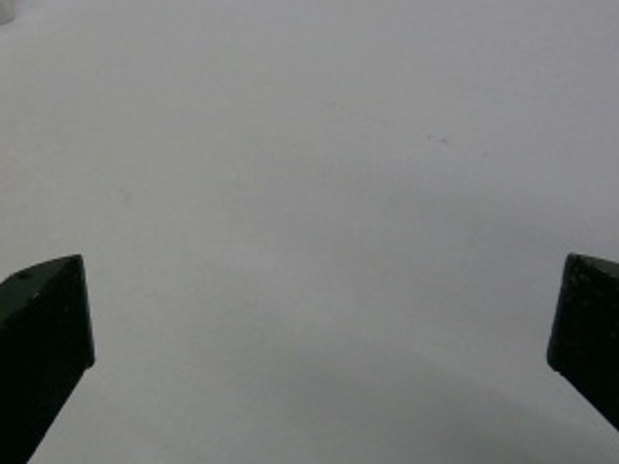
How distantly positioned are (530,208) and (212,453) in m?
0.12

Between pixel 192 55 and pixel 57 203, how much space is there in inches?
3.93

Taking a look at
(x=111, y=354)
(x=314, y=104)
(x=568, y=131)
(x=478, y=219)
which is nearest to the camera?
(x=111, y=354)

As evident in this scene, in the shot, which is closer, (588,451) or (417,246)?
(588,451)

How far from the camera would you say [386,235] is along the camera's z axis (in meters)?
0.16

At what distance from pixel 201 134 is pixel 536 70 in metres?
0.14

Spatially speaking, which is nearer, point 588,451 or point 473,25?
point 588,451

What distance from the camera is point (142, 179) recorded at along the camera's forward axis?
183mm

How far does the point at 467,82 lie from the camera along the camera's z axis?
0.20 meters

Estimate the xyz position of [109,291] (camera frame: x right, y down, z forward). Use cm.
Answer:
(-6.4, 1.9, 15.2)

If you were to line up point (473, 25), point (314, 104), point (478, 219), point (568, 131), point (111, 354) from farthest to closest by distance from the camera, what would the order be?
point (473, 25), point (314, 104), point (568, 131), point (478, 219), point (111, 354)

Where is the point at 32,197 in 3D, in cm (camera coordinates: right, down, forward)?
(-10.7, -1.4, 18.2)

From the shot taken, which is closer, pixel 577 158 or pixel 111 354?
pixel 111 354

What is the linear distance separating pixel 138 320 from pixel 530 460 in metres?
0.11

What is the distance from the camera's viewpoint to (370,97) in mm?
200

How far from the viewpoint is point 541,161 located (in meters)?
0.17

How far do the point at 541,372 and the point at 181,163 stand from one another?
0.452 ft

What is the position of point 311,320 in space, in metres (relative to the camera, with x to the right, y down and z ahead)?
(0.000, 0.026, 0.141)

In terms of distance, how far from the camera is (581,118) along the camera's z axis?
183mm

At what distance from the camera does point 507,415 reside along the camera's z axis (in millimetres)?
122

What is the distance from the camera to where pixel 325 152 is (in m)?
0.18

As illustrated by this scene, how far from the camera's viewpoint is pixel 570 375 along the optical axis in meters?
0.09

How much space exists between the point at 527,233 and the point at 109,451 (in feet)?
0.44
